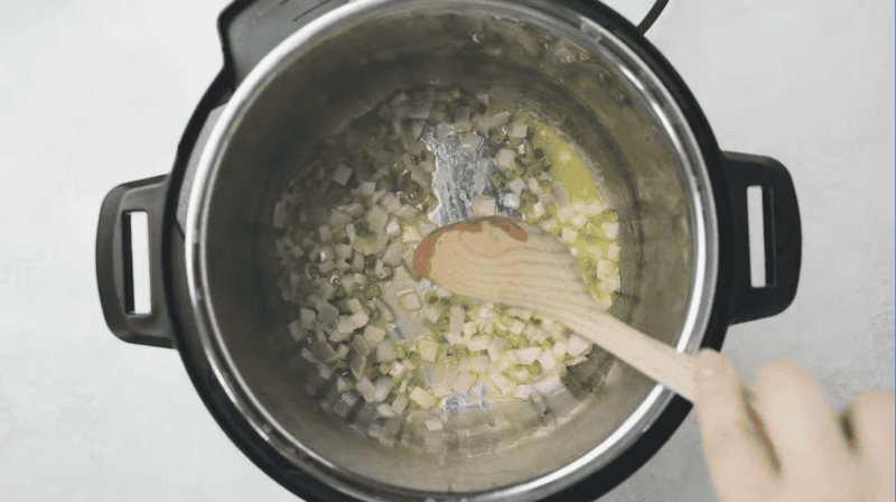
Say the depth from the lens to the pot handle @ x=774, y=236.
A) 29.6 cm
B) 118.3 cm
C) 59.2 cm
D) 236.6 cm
A
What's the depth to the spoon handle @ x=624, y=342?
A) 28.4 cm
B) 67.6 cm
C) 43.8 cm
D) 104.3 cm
A
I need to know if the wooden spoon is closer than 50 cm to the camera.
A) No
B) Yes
B
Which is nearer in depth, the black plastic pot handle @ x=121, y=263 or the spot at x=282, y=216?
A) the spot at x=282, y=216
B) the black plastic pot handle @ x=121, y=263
B
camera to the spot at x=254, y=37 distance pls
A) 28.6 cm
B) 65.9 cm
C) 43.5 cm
A
